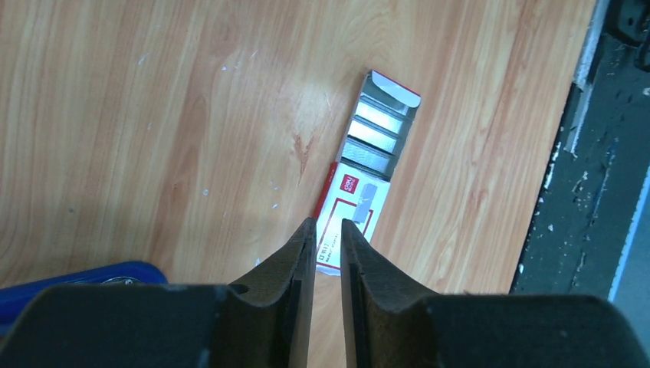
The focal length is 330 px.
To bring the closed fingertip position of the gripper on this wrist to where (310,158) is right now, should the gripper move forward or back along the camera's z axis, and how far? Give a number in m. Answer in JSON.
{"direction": "forward", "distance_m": 0.054}

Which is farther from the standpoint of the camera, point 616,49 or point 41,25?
point 616,49

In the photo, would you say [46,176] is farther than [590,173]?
No

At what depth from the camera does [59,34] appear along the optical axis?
155 millimetres

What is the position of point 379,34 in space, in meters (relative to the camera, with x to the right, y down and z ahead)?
(0.031, -0.096, 0.208)

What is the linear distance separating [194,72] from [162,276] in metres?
0.112

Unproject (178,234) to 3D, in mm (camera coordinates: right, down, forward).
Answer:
(-85, 27, 184)

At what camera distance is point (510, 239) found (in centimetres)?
26.8

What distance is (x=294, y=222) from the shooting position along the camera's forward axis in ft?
0.675

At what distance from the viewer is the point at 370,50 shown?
0.680ft

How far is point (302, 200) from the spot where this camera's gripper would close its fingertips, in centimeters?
5.9

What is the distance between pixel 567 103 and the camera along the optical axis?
0.269 metres

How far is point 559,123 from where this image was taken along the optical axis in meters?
0.270

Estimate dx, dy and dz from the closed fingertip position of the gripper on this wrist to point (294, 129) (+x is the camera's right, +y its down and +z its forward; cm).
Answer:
(-2.0, -5.2, 4.9)

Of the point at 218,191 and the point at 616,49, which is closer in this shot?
the point at 218,191

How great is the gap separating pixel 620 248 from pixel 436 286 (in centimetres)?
20.3

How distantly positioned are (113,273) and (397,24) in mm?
218

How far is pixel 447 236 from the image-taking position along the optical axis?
24.6 cm

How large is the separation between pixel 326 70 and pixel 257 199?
0.088 metres

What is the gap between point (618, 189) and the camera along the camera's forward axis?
11.67 inches

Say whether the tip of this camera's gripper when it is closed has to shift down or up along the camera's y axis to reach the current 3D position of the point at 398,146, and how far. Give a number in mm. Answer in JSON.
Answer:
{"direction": "up", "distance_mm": 44}

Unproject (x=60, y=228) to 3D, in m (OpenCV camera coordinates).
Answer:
(-0.137, 0.021, 0.165)

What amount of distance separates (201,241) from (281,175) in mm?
59

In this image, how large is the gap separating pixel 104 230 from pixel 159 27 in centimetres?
10.9

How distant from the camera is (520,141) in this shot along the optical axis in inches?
10.14
